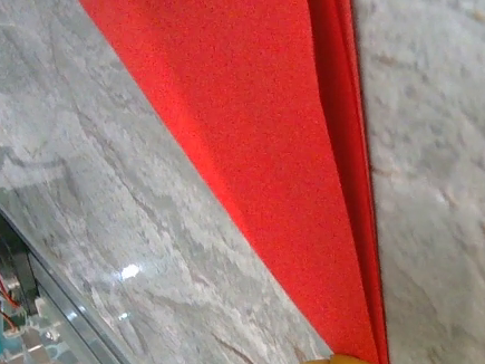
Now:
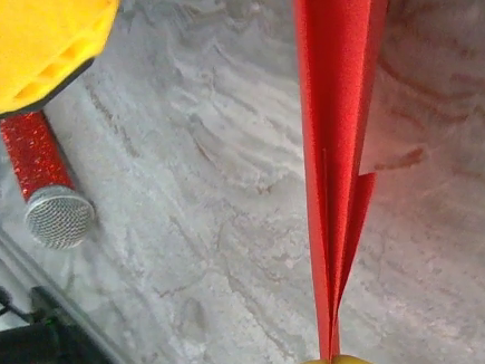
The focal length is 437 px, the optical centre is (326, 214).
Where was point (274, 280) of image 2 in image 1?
[123, 106]
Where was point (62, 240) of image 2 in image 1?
out of view
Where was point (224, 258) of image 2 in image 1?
[66, 83]
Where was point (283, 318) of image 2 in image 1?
[146, 170]
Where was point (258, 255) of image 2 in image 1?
[96, 65]
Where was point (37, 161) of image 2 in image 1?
out of view
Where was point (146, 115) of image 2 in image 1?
out of view
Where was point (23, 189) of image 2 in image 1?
out of view
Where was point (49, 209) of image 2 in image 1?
out of view
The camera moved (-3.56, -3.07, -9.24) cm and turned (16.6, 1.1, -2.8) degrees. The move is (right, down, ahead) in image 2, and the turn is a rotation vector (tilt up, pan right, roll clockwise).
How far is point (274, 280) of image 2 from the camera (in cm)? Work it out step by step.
Same point in image 1: (123, 106)
Lens distortion: small
Without the rotation = (123, 106) rotated by (-16.6, -1.1, 2.8) degrees = (122, 225)
Disparity in x = 122 - 274 = -152 px
Pixels from centre = 122 - 326 = -204 px
Depth = (focal length × move right - pixels from centre × move ahead) / disparity = (437 × (-3.56) - (-204) × (-9.24)) / (-152) = (-1555.72 - 1884.96) / (-152) = -3440.68 / (-152) = 22.6 cm
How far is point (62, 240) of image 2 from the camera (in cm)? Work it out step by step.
Same point in image 1: out of view, so can't triangulate
Estimated depth ≈ 35.9 cm
